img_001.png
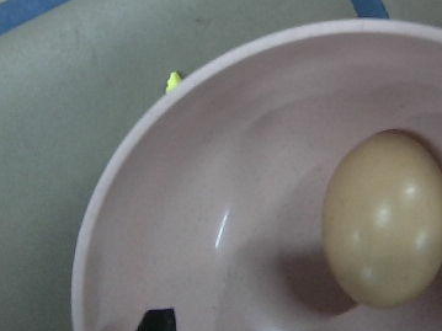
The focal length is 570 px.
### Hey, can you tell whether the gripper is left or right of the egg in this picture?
left

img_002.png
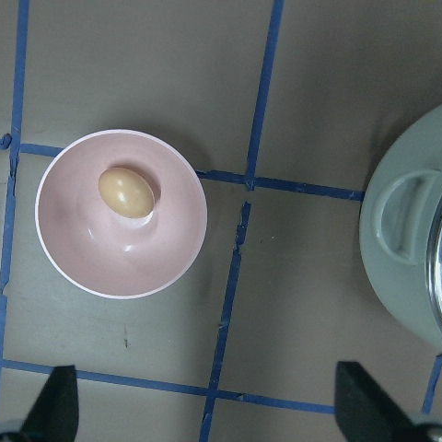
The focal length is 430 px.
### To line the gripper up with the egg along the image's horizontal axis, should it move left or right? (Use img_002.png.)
left

